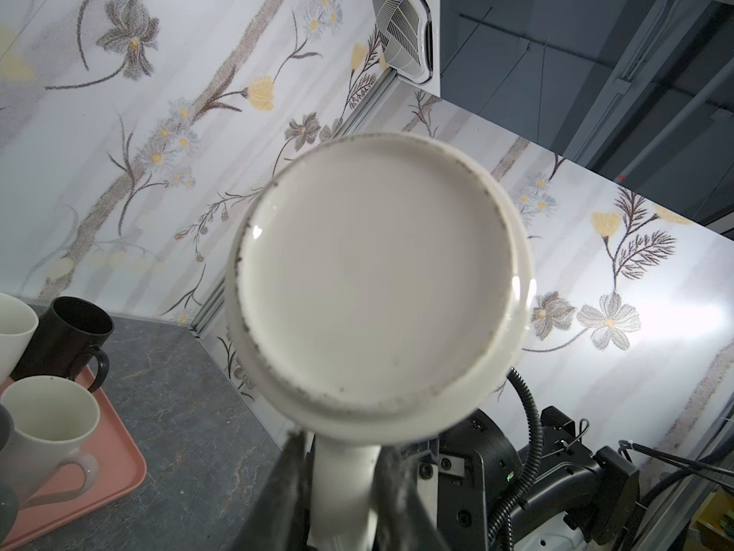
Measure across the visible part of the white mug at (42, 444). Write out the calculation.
Physical size ≈ 13.0 cm
Edge pixels: (42, 504), (44, 375)
Size in the image = sqrt((44 - 42)^2 + (504 - 375)^2) = 129 px
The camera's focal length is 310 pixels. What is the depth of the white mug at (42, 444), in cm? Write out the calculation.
Distance from the camera = focal length * physical size / size in the image = 310 * 13.0 / 129 = 31.2 cm
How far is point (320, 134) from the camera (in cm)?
91.1
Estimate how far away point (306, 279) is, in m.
0.076
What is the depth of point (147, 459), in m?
0.452
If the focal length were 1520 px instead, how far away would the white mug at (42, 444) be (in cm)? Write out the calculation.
Distance from the camera = focal length * physical size / size in the image = 1520 * 13.0 / 129 = 153.2 cm
